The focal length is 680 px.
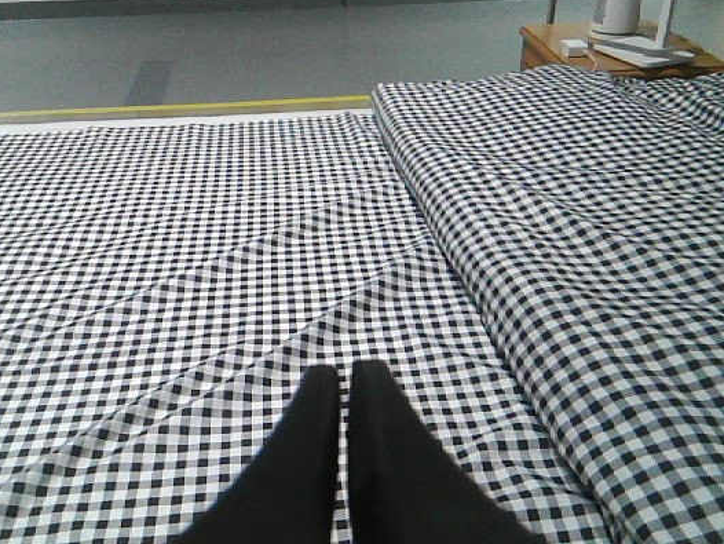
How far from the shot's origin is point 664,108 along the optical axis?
1.197 metres

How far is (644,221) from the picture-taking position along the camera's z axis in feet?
2.850

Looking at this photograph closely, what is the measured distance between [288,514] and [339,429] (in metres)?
0.021

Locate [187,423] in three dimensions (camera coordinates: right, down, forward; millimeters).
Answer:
(-177, 154, 697)

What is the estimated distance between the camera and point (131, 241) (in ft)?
3.317

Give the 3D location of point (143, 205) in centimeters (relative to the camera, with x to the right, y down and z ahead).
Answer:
(-35.9, -10.9, 110.7)

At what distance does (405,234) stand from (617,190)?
301 millimetres

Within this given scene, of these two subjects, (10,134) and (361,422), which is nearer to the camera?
(361,422)

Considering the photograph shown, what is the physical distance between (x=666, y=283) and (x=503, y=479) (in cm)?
29.9

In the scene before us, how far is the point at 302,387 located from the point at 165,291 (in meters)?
0.832

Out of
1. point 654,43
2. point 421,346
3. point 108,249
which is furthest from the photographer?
point 654,43

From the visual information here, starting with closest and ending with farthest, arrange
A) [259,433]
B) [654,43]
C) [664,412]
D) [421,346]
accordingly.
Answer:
[664,412], [259,433], [421,346], [654,43]

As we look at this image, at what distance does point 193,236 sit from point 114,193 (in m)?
0.225

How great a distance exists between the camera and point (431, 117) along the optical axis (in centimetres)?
123.7

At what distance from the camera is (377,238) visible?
1005 mm

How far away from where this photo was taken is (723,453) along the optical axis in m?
0.560

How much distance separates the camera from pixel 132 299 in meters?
0.884

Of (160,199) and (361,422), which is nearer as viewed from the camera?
(361,422)

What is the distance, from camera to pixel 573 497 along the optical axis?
61.5cm

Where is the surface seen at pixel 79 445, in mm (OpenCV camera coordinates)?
(-274, 168, 664)

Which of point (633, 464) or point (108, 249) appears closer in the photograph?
point (633, 464)

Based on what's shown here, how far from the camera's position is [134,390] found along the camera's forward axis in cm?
74.1

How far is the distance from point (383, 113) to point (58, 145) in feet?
2.130
